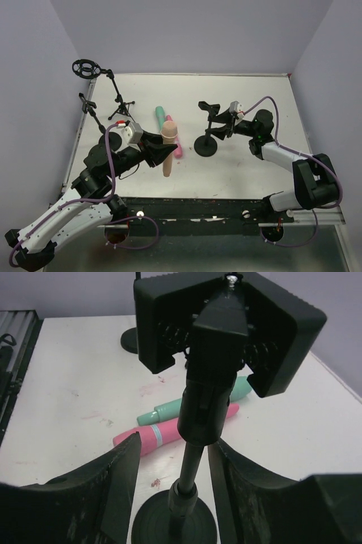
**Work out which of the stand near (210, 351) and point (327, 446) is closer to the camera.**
the stand near (210, 351)

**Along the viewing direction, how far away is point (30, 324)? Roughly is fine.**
61 cm

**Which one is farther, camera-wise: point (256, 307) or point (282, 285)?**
point (282, 285)

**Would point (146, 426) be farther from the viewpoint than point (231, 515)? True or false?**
true

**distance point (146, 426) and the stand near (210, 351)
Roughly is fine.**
30 cm

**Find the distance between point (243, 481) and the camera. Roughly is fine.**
7 cm

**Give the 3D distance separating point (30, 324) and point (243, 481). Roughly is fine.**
74 cm

